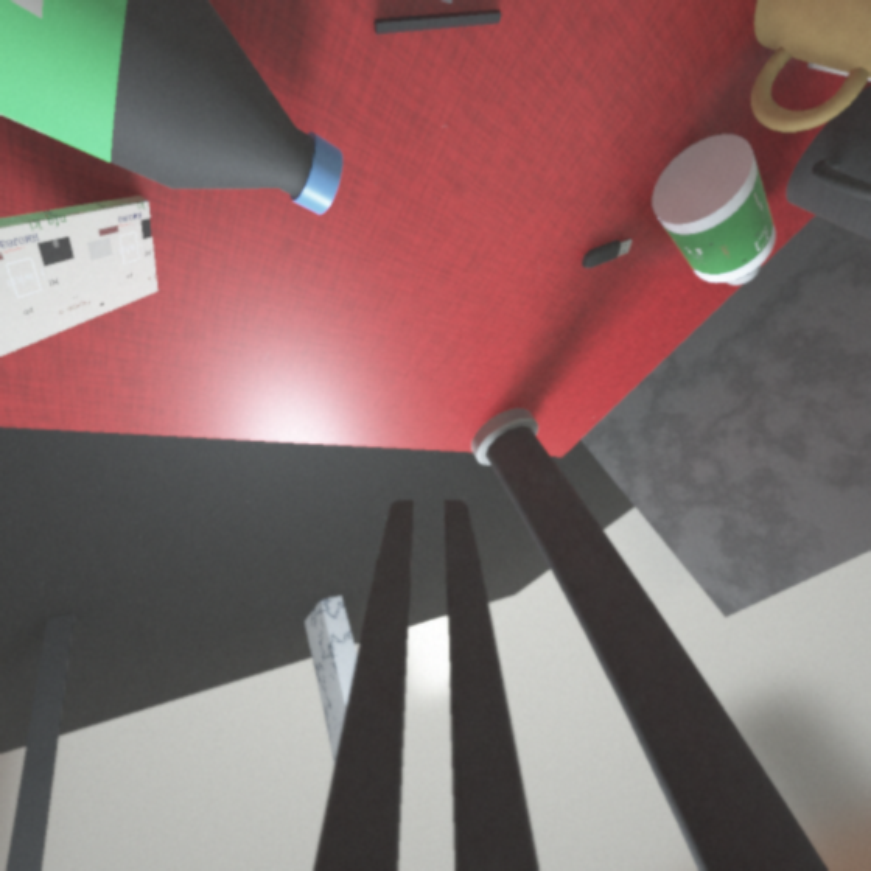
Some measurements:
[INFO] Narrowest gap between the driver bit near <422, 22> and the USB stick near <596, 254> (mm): 174
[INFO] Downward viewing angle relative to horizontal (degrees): 34
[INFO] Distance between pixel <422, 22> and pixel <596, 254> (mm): 208
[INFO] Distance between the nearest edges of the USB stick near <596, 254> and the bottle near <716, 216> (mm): 24
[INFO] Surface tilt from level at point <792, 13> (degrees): 86
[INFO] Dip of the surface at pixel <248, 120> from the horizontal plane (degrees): 34
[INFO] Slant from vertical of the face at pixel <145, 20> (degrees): 55
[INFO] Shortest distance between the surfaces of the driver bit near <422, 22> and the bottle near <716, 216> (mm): 180
